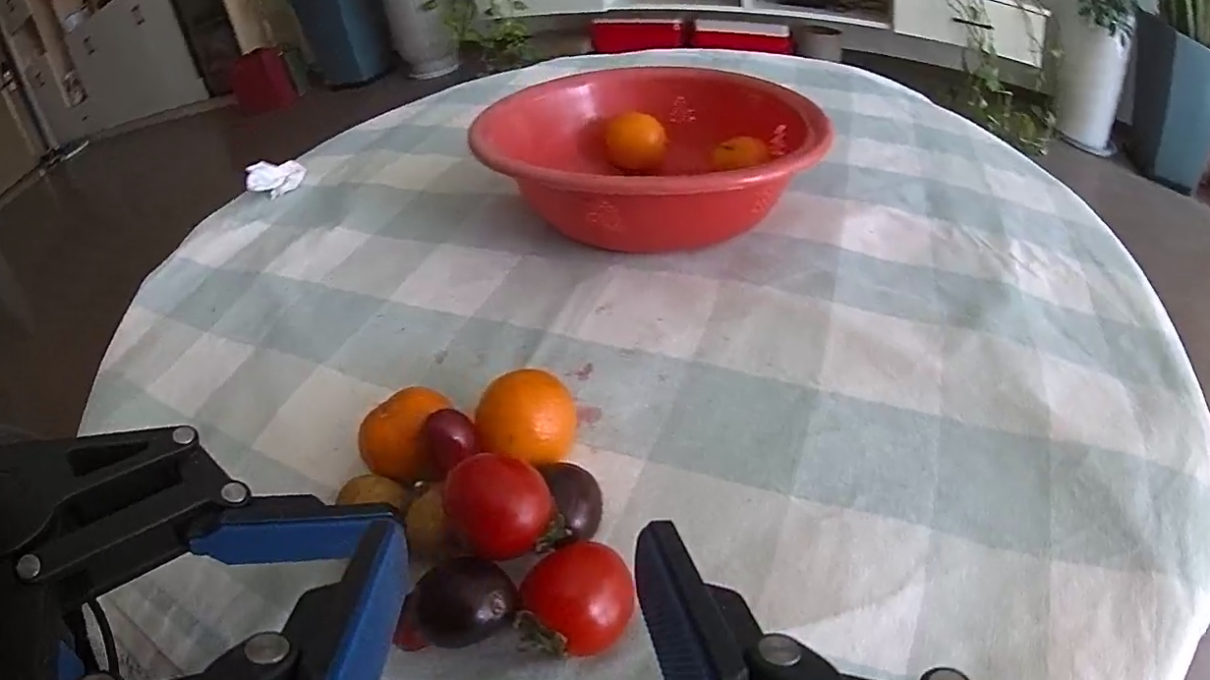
If the image is revealed gradually from the bottom up, which of the white tissue at <265, 177> or the tomato at <494, 500> appears last? the white tissue
Which direction, right or left as seen in the image, should the white tissue at <265, 177> be nudged to get it farther from the tomato at <494, 500>? left
Trimming a strip off just one side edge, which side, left or right, would you crop to cut out the white tissue at <265, 177> but keep the tomato at <494, 500>? left
With depth measured from the camera, does `depth(the white tissue at <265, 177>) < depth(the tomato at <494, 500>)` hold? no
Would the white tissue at <265, 177> need a longer hook than the tomato at <494, 500> to pull it in to the camera? yes
